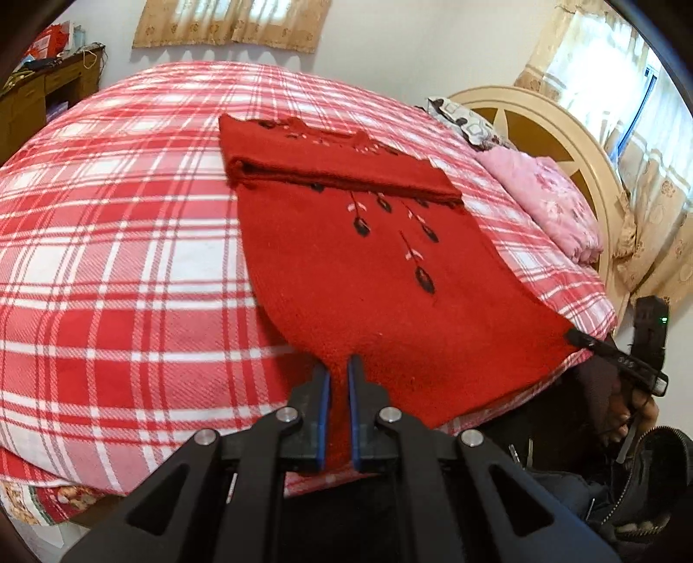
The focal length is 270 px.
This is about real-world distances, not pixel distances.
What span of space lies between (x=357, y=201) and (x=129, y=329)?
263mm

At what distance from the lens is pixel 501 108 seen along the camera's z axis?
1054mm

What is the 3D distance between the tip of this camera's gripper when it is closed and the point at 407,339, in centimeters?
8.0

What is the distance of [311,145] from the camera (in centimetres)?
33.7

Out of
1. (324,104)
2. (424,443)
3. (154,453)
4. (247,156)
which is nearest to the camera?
(424,443)

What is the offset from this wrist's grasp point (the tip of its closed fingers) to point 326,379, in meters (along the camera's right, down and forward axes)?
(-0.004, -0.004, -0.034)

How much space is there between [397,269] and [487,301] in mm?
116

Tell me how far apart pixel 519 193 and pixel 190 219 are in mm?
938

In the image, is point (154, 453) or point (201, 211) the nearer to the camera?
point (154, 453)

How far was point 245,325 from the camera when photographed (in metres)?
0.178

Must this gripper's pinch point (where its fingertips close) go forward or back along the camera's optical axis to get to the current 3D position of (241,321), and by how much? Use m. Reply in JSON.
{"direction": "forward", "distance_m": 0.048}

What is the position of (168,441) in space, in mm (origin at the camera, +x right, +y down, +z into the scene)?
(-104, 89, 120)

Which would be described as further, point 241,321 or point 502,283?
point 502,283

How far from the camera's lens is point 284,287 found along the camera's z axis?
0.626 feet

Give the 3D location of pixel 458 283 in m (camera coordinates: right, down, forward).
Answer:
(0.131, -0.013, 0.269)

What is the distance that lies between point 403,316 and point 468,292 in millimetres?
107

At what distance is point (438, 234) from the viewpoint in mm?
318

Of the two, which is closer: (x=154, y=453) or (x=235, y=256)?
(x=154, y=453)

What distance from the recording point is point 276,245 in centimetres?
21.4

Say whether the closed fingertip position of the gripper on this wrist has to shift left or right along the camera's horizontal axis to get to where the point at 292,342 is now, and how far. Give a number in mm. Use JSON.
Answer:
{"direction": "left", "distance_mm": 29}

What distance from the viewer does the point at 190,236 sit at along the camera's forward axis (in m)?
0.198

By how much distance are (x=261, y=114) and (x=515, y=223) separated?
59.1 centimetres

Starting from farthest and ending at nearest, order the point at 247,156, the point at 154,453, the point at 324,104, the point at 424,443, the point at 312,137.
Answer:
the point at 324,104, the point at 312,137, the point at 247,156, the point at 154,453, the point at 424,443

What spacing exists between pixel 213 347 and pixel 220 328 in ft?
0.049

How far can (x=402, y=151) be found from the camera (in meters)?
0.487

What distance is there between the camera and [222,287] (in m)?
0.187

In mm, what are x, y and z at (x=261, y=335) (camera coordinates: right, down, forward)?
(-53, 28, 179)
